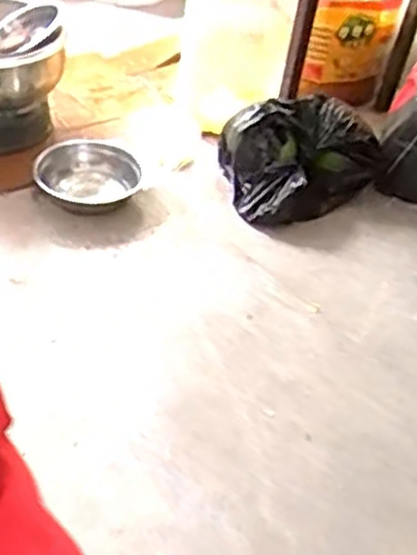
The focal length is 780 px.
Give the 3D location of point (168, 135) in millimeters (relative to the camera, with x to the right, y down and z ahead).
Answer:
(-87, -306, 1695)

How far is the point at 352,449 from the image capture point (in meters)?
1.143

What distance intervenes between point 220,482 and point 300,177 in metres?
0.630

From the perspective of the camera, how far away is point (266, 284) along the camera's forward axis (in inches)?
55.26

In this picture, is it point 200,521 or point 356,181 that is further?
point 356,181

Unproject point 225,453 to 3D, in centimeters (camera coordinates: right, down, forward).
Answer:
(2.5, 25.7, 112.4)

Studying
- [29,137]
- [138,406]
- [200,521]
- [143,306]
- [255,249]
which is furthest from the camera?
[29,137]

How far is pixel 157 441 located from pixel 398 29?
109.2 cm

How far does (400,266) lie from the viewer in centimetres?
145.9

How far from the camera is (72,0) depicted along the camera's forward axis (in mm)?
2471

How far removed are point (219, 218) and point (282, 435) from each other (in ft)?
1.775

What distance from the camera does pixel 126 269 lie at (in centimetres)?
140.9

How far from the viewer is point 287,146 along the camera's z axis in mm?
1541

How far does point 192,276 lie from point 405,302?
0.368 m

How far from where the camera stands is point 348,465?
1118 millimetres

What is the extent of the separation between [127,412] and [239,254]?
42.1 centimetres

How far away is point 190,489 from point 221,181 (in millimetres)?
754

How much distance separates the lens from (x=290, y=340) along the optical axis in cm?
129.3

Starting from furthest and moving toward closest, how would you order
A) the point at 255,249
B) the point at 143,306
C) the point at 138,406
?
the point at 255,249 > the point at 143,306 > the point at 138,406

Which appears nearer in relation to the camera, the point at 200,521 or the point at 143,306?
the point at 200,521

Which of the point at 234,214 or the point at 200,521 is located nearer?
the point at 200,521

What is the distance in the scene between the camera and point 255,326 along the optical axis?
131.0 centimetres

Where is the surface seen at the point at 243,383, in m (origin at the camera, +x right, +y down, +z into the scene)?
(0.055, 0.168, 1.227)
